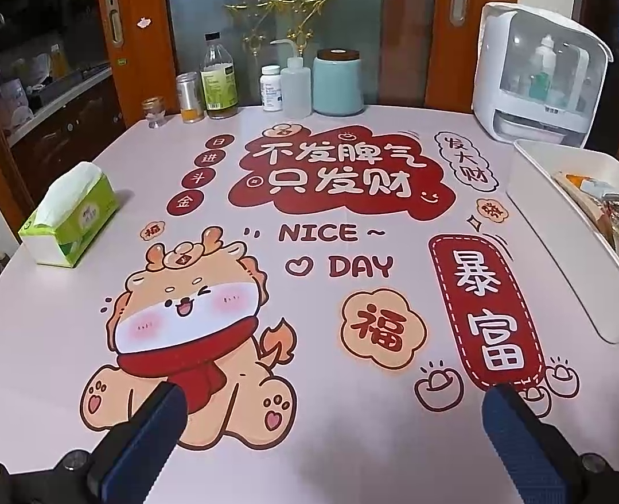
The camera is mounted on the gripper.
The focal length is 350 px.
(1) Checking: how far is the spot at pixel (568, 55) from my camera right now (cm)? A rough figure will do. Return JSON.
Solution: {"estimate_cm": 48}
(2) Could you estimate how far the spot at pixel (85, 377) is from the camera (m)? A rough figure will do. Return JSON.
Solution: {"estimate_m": 0.28}
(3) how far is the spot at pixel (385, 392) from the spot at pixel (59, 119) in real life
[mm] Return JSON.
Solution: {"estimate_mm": 1738}
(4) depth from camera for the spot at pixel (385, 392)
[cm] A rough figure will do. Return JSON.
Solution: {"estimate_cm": 27}
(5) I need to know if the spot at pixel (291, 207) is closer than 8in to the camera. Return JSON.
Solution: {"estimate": false}
